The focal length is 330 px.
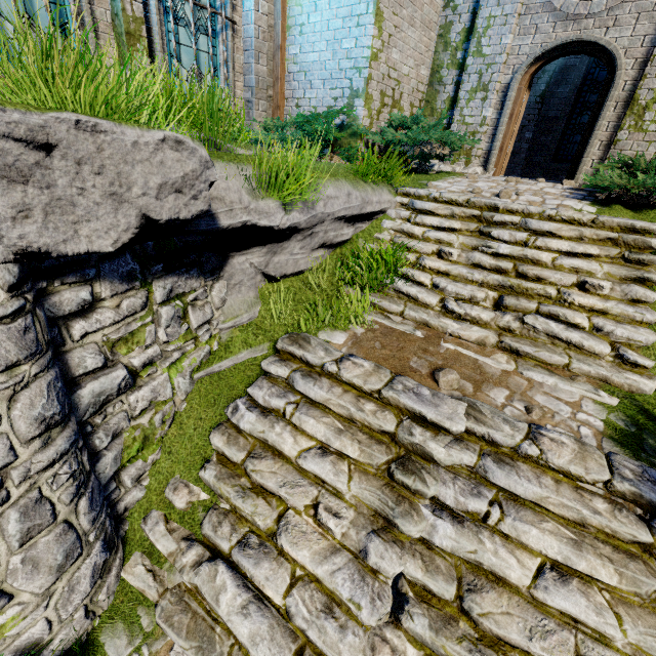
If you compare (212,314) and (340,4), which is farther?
(340,4)

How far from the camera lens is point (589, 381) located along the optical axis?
420 cm

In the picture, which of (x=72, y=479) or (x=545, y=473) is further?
(x=545, y=473)

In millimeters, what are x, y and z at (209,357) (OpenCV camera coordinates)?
(-1695, 418, 4695)

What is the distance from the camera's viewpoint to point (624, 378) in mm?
4043

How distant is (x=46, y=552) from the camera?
8.69 feet

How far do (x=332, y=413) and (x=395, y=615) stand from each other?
6.37 ft

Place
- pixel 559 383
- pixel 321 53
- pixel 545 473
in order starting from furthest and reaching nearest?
1. pixel 321 53
2. pixel 559 383
3. pixel 545 473

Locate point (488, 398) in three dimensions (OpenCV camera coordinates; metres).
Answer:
(1.96, 0.86, 4.01)

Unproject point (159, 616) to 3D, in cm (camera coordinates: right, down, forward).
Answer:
(-157, 268, 305)

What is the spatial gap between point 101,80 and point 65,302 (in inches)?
69.8

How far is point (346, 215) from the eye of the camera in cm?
555

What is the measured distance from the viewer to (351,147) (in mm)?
7992

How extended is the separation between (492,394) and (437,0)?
34.0 ft

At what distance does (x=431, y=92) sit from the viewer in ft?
31.3

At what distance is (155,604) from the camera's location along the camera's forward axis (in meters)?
3.18

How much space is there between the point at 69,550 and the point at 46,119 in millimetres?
3322

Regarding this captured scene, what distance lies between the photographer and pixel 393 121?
8.33 meters

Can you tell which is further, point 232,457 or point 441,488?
point 232,457

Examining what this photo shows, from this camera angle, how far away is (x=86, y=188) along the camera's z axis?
240cm

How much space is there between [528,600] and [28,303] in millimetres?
4772

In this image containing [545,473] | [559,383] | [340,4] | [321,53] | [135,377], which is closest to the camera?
[545,473]

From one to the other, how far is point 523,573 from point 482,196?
6.41 metres
